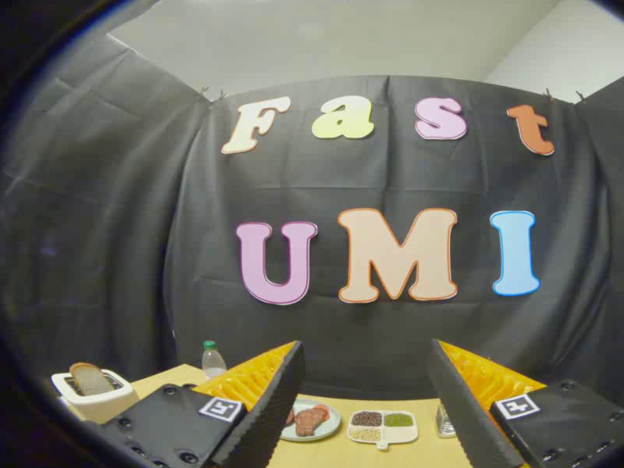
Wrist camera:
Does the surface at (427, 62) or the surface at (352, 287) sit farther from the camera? the surface at (427, 62)
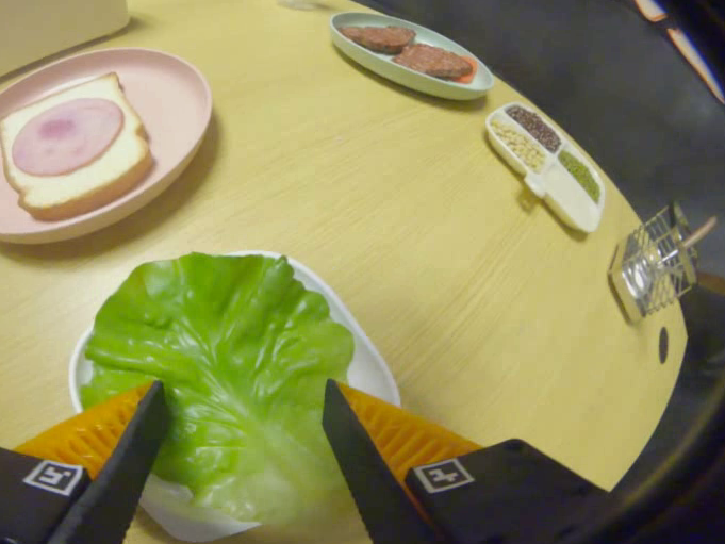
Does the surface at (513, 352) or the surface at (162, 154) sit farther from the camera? the surface at (513, 352)
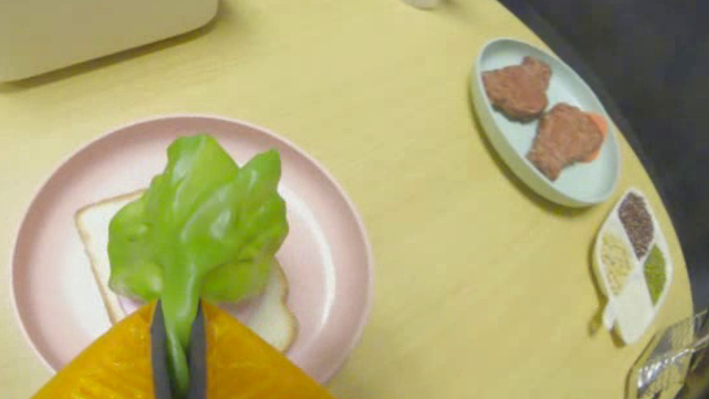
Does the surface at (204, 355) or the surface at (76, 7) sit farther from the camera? the surface at (76, 7)
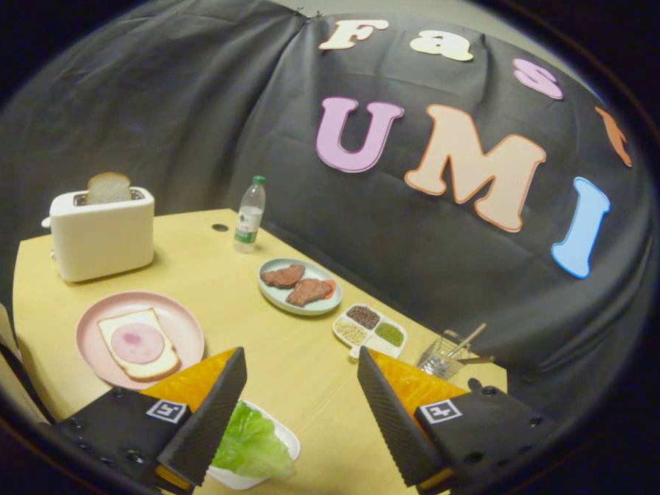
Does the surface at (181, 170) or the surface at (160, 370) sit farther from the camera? the surface at (181, 170)
